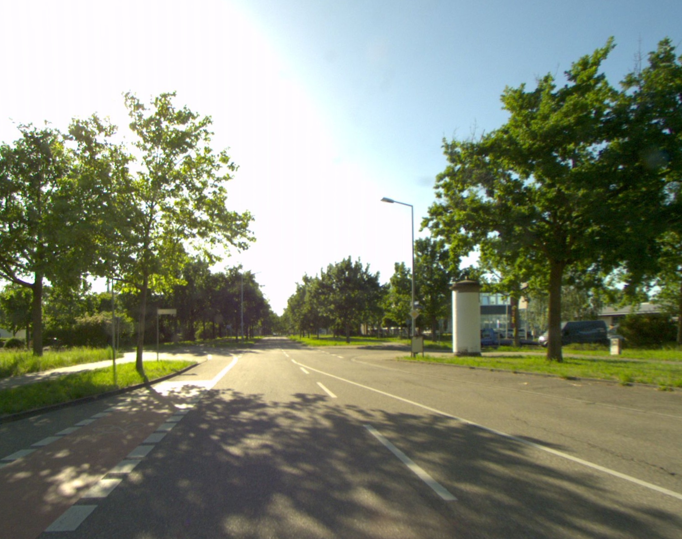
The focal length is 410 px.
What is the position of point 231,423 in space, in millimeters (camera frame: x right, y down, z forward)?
(-2058, 2860, 7137)

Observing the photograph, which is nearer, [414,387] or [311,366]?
[414,387]

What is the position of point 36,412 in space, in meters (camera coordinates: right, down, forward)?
(-6.75, 3.07, 7.67)

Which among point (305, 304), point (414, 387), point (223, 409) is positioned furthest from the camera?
point (305, 304)

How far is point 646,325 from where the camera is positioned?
2546 cm

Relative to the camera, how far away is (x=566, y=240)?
1820 cm

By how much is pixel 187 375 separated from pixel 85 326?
27.0 m

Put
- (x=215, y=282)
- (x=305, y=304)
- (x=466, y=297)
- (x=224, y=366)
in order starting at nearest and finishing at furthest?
(x=224, y=366), (x=466, y=297), (x=215, y=282), (x=305, y=304)

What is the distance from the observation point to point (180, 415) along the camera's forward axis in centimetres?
792

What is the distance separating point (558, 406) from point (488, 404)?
1556 millimetres

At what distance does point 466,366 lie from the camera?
18.4 m

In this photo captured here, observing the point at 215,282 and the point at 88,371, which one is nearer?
the point at 88,371

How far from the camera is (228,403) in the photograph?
9467 mm

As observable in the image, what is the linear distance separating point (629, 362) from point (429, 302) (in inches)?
1181

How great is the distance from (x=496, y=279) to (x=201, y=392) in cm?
2880

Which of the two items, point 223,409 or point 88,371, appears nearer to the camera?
point 223,409

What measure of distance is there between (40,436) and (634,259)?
15.6 metres

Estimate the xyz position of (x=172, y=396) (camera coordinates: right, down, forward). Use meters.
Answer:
(-4.68, 3.46, 10.40)

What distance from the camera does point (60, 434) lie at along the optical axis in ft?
20.4

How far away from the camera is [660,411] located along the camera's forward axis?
9.88 m

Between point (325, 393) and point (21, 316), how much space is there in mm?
37983

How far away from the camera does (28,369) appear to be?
14576 mm

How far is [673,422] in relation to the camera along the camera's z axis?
29.0ft
